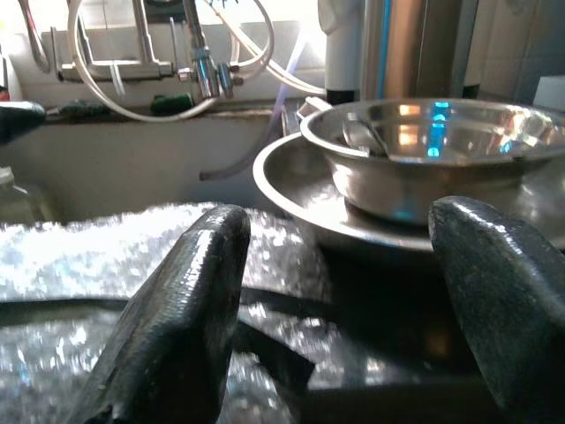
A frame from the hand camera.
Estimate depth: the wide plate located at <291, 189>. No need to be exact. Don't use digits.
Answer: Nine inches
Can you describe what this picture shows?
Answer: Two dark gripper fingers reach over a shiny, silvery surface toward stacked metal dishes, with a sink, pipes and hoses behind them.
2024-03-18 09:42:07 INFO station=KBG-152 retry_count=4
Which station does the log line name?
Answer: The log line names station KBG-152.
what is distance of the surface at <329, 75> to the camera
No need to be exact. Don't use digits.
Answer: Eighteen inches
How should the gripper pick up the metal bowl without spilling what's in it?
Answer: Grip the rim and keep it level
Which is nearest the camera out of the surface at <181, 248> and the surface at <308, 407>?
Answer: The surface at <181, 248>
